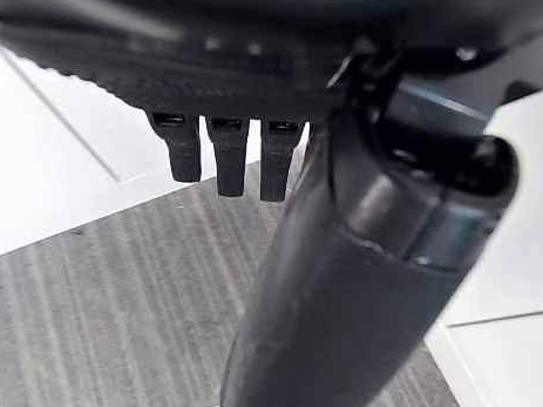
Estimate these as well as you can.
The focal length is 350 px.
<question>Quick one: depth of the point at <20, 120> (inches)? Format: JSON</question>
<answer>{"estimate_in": 17.1}</answer>
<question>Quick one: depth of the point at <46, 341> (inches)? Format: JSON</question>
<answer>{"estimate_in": 25.8}</answer>
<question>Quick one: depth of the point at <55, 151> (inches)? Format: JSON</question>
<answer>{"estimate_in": 20.0}</answer>
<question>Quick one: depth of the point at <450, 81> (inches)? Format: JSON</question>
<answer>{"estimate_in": 1.8}</answer>
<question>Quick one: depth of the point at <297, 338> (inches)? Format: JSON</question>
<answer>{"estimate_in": 2.6}</answer>
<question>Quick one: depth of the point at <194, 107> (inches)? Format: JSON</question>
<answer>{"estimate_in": 3.0}</answer>
